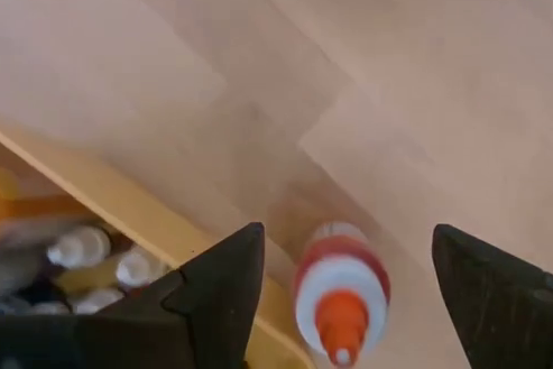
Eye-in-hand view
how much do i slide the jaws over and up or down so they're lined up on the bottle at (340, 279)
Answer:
left by 4 millimeters, down by 11 millimeters
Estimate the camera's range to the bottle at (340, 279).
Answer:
112 millimeters
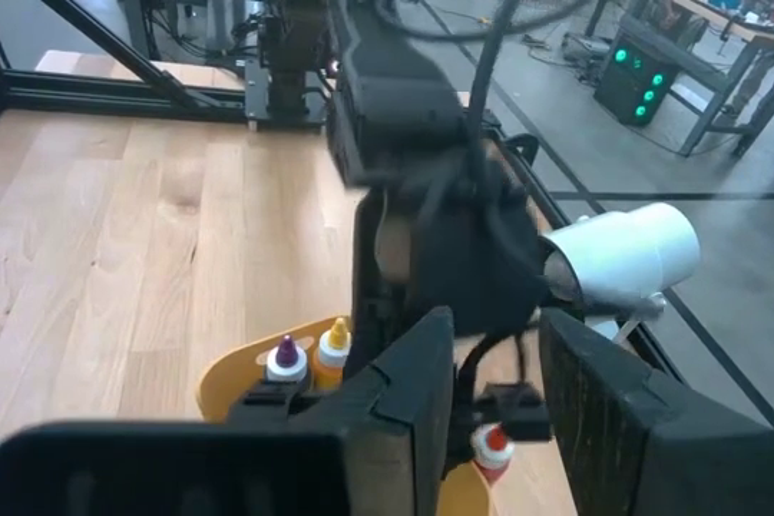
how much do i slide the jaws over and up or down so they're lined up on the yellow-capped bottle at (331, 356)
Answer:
left by 103 millimeters, down by 135 millimeters
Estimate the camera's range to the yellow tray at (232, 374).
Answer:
343 millimeters
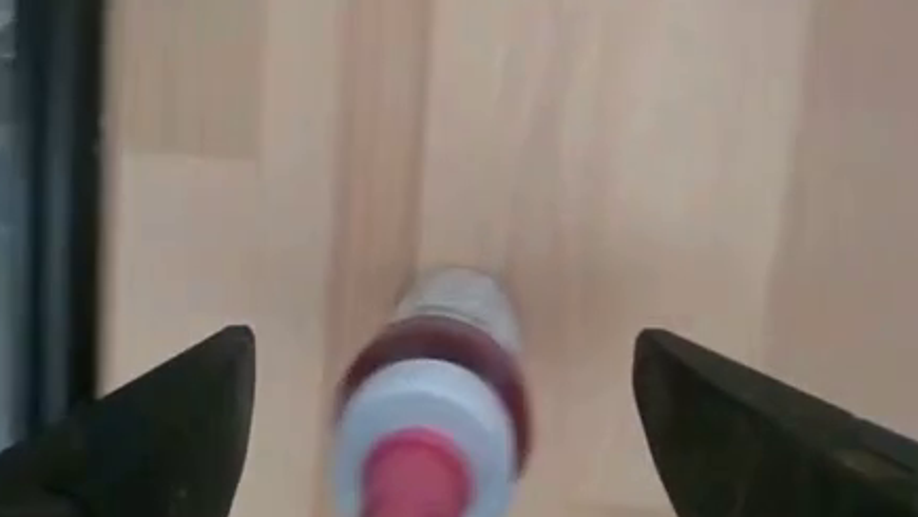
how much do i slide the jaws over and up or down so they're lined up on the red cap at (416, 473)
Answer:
left by 7 millimeters, down by 0 millimeters
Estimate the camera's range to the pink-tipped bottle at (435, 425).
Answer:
94 millimeters
